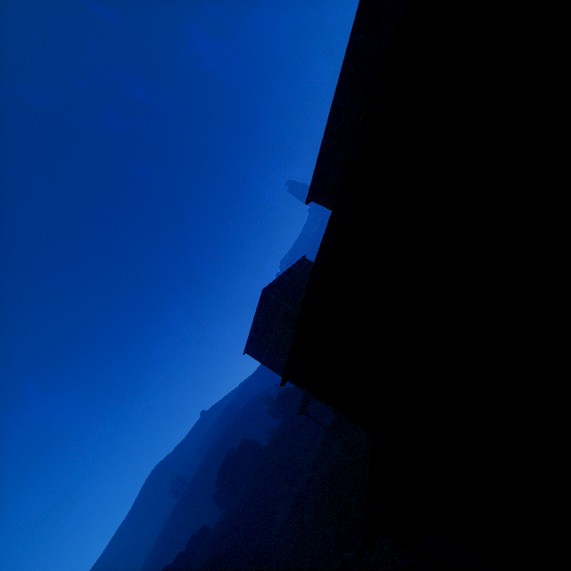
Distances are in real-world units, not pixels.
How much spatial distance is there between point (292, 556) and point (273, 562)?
13.4 ft

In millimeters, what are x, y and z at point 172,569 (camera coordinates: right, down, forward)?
(-13070, 32908, 33062)

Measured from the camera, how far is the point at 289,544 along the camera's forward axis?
20641 millimetres

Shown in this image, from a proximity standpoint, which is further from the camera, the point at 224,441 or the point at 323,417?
the point at 224,441

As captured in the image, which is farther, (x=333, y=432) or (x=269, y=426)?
(x=269, y=426)

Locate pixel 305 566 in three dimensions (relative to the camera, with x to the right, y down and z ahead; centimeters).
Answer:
(114, 1599, 1627)

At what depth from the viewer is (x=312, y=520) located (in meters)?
18.6

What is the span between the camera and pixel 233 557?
966 inches

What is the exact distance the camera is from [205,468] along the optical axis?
67.2 metres

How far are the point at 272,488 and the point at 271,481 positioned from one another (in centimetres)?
89

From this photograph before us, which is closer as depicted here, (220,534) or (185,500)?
(220,534)

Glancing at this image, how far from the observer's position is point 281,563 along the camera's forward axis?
19.7 metres

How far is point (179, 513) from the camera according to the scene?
6481cm

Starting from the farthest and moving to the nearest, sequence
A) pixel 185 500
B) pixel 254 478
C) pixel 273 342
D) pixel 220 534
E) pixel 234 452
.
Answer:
1. pixel 185 500
2. pixel 234 452
3. pixel 254 478
4. pixel 220 534
5. pixel 273 342

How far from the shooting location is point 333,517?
15.8 meters

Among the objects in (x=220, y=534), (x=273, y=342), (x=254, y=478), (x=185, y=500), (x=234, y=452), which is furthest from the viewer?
(x=185, y=500)

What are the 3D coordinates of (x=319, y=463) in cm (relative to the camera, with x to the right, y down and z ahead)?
(303, 1572, 2522)

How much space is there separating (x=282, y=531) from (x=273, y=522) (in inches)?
298

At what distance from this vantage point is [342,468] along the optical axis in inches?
723

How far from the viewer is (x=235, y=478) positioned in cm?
4719

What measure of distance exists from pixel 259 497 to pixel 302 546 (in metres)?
21.3

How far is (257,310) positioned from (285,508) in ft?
77.1

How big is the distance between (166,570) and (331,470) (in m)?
30.0
